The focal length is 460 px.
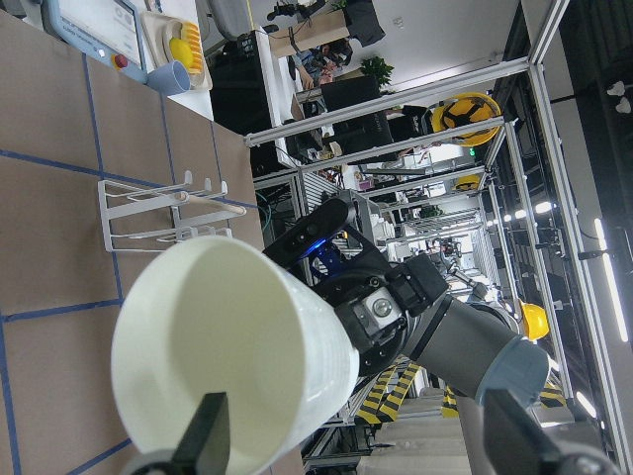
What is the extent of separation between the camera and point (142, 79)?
111.5cm

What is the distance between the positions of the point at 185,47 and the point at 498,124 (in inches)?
49.66

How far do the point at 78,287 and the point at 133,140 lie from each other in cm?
35.5

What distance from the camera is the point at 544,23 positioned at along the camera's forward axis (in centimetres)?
112.2

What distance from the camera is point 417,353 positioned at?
16.79 inches

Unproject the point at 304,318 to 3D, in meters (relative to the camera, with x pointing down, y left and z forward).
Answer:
(0.026, 0.005, 0.151)

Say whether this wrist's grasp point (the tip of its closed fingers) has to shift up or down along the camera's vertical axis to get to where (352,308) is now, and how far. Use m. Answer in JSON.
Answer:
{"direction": "up", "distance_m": 0.021}

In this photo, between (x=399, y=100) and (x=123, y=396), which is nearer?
(x=123, y=396)

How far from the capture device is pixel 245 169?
1.495 metres

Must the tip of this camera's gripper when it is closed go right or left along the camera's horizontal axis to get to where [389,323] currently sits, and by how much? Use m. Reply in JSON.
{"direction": "right", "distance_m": 0.025}

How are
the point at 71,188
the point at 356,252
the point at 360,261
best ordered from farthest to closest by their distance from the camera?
the point at 71,188 > the point at 356,252 > the point at 360,261

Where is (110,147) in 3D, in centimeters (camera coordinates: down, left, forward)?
(-17.6, 40.3, 88.5)

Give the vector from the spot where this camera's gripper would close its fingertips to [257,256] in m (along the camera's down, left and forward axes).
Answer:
(-0.051, 0.034, 0.003)

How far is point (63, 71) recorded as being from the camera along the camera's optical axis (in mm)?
807

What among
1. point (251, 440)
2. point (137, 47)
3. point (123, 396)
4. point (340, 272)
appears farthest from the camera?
point (137, 47)

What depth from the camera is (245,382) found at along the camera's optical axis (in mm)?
201

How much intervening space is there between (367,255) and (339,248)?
22 millimetres

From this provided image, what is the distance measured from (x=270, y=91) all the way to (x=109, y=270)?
159.4cm

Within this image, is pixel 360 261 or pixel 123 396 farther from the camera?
pixel 360 261

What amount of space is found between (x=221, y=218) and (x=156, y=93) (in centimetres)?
34.8

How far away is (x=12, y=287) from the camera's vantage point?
63.5 cm

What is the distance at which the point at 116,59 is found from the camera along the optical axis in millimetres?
1014

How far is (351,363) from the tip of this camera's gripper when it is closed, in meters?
0.052

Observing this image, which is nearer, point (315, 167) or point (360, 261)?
point (360, 261)

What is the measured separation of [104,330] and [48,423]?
17.1 centimetres

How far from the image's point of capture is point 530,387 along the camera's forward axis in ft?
1.306

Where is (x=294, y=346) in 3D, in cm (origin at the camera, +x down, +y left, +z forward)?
(4.7, 1.1, 20.1)
